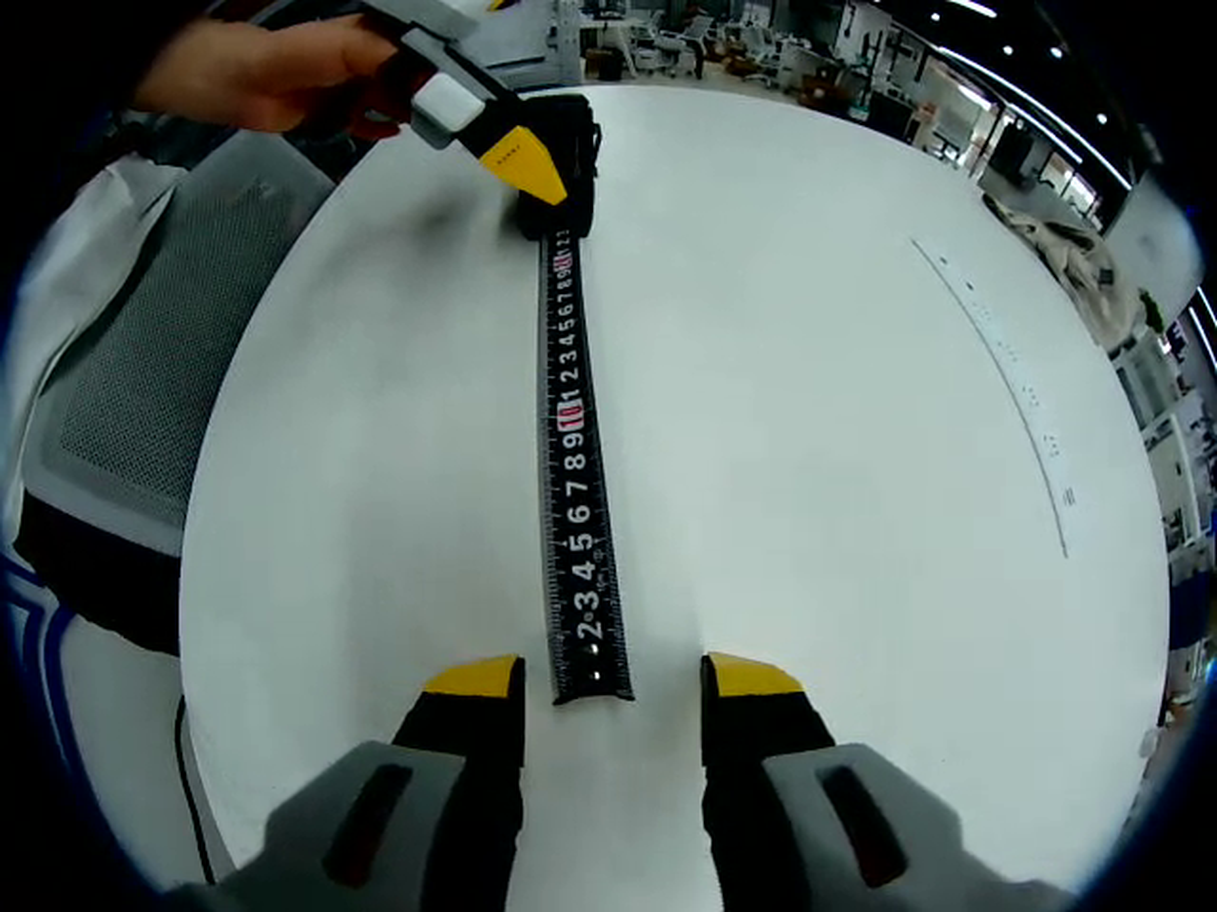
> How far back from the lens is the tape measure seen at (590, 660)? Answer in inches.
4.6 in.
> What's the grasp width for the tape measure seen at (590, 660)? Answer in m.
0.024 m.
